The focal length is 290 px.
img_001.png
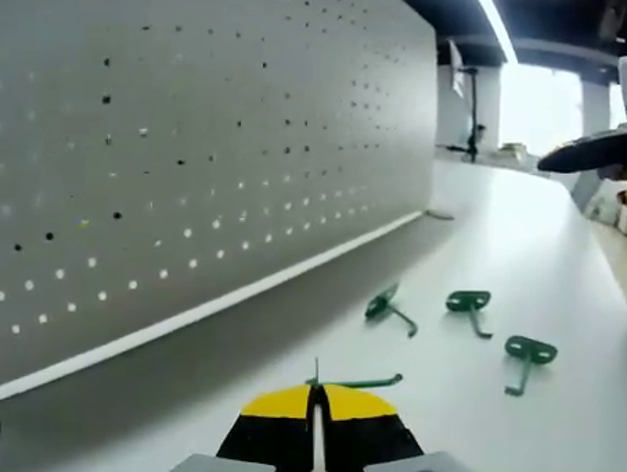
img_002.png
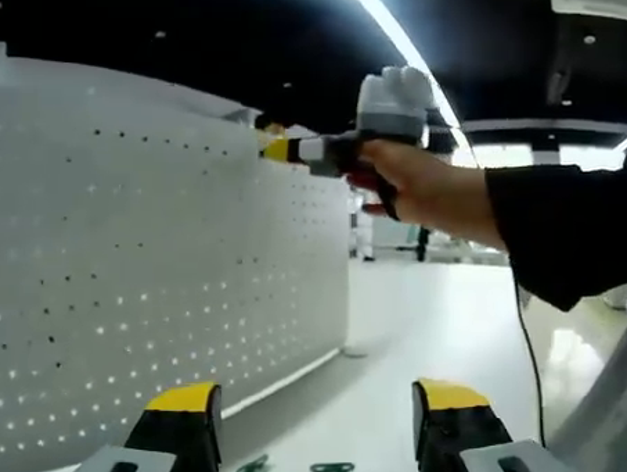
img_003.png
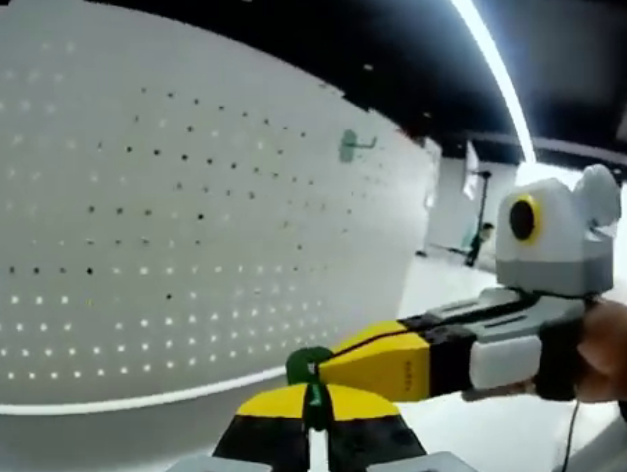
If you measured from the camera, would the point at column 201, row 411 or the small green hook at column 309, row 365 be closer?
Pretty sure it's the small green hook at column 309, row 365.
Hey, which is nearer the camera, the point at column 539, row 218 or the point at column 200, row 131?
The point at column 539, row 218 sits closer.
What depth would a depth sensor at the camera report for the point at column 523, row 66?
2153mm.
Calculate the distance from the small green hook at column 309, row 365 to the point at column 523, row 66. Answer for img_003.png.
3573mm or so.
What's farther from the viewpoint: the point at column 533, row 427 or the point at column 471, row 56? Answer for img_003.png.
The more distant is the point at column 471, row 56.
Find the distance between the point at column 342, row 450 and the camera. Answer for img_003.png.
It's about 60mm away.
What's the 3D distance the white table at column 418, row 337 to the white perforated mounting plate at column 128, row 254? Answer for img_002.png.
Around 592mm.
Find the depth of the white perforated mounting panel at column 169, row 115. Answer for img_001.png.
The camera is 175mm from the white perforated mounting panel at column 169, row 115.
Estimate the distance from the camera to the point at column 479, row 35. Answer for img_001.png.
3331mm from the camera.
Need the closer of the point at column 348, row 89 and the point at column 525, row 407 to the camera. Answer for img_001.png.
The point at column 525, row 407 is closer to the camera.
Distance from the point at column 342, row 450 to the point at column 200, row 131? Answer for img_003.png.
Around 258mm.
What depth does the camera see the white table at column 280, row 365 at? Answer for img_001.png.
Estimated at 185mm.
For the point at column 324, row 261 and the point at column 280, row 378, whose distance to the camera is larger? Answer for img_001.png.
The point at column 324, row 261, I'd say.
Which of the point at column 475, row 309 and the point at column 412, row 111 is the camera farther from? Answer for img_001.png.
The point at column 412, row 111 lies farther out.
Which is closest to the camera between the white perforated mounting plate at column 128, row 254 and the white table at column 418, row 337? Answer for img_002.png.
The white perforated mounting plate is closer.
